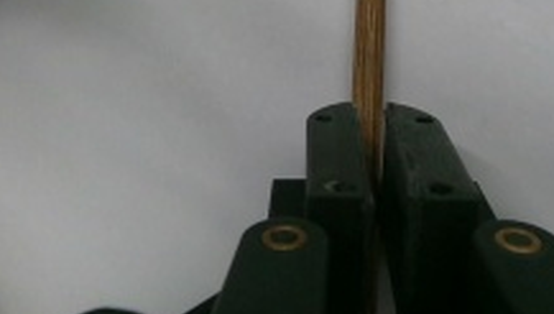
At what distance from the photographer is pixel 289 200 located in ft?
0.27

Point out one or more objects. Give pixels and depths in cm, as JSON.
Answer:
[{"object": "thin wooden spoon handle", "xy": [368, 24], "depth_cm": 12.4}]

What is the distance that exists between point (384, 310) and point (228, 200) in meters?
0.04

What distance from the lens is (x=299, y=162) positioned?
117 millimetres

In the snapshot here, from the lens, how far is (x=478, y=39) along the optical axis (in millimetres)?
125

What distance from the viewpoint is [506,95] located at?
0.12 meters

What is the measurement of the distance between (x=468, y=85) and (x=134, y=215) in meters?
0.08

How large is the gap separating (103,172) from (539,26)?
0.10 m

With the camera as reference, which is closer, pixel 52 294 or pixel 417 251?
pixel 417 251

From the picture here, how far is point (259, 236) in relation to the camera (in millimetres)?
69

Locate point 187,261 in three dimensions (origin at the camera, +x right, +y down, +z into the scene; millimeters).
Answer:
(-17, 20, 113)

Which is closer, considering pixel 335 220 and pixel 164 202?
pixel 335 220

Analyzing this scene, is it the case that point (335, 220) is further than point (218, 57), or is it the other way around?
point (218, 57)

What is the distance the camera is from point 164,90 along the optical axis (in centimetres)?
12.6

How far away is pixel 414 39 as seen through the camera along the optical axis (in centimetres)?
12.6

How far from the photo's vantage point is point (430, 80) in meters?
0.12

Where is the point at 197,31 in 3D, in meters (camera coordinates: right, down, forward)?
(-0.018, -0.030, 0.130)
